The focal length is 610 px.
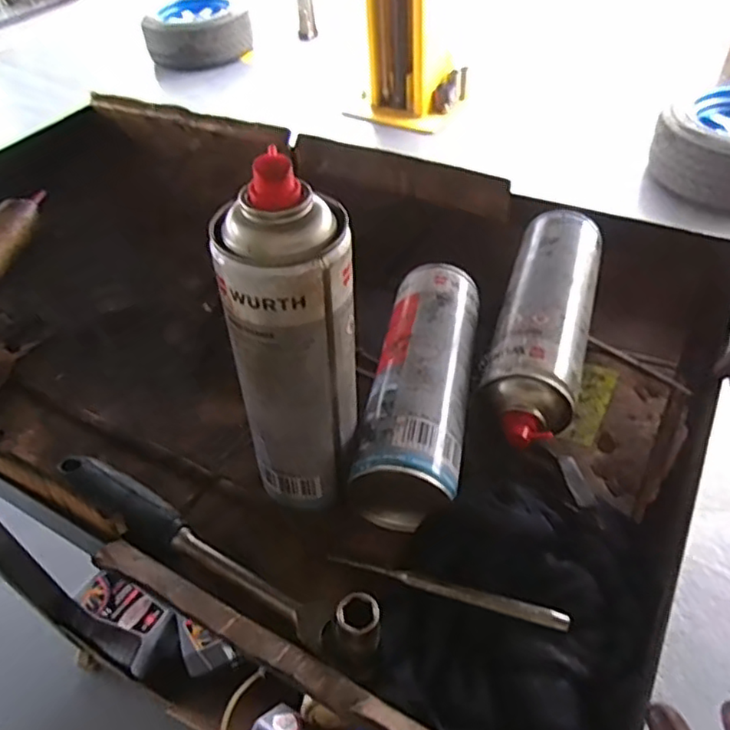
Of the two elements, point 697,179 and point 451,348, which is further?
point 697,179

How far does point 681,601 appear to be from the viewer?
1098 millimetres

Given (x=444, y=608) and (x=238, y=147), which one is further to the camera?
(x=238, y=147)

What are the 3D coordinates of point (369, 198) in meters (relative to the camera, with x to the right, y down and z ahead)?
(0.005, -0.171, 0.628)

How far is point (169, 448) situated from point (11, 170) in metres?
0.465

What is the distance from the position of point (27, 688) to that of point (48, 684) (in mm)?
43

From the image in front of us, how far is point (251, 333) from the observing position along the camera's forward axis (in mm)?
290

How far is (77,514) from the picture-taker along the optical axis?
1.169 feet

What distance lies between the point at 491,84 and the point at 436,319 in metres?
2.282

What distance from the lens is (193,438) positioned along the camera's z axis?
43.8cm

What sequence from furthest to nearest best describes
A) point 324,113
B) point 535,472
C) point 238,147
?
point 324,113, point 238,147, point 535,472

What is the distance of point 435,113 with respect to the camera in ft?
8.037

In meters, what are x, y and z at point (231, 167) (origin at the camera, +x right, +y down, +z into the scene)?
(-0.147, -0.219, 0.677)

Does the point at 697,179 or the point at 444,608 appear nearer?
the point at 444,608

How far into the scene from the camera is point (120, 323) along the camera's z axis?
52.4 cm

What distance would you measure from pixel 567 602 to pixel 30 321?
47.0 cm

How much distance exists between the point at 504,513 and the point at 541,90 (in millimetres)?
2408

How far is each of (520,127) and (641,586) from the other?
2454 millimetres

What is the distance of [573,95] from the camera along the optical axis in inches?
93.95

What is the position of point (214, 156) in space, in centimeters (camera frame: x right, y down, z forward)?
(-17.2, -23.7, 69.6)

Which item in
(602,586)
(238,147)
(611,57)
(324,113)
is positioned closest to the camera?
(602,586)

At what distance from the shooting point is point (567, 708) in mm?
282

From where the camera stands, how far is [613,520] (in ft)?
1.182
